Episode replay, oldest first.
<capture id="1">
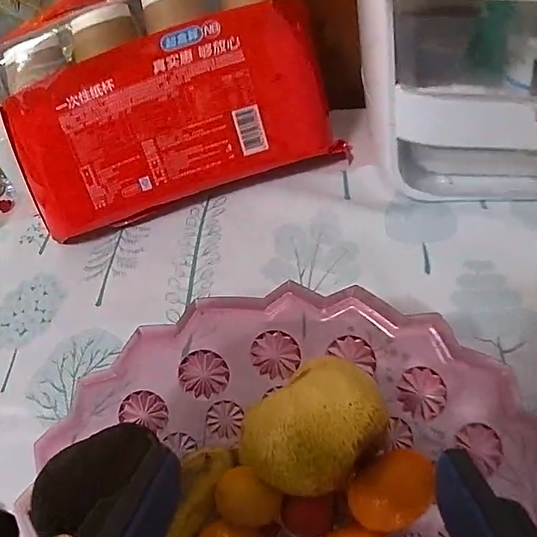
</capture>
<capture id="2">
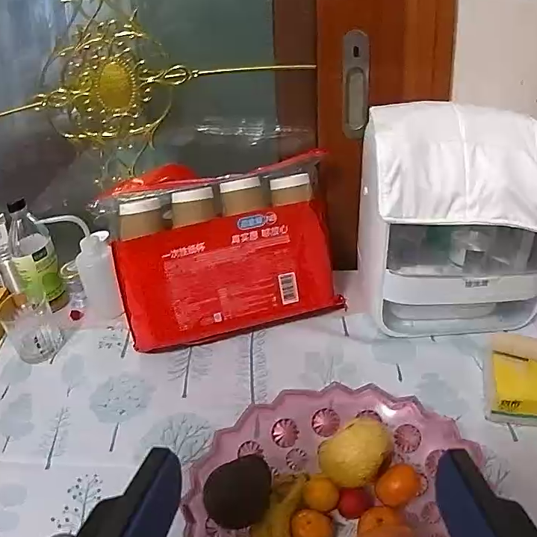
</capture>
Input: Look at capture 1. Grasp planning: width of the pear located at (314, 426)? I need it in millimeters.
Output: Looks like 68 millimetres.
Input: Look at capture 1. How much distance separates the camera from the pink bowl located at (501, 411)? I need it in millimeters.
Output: Its depth is about 207 millimetres.
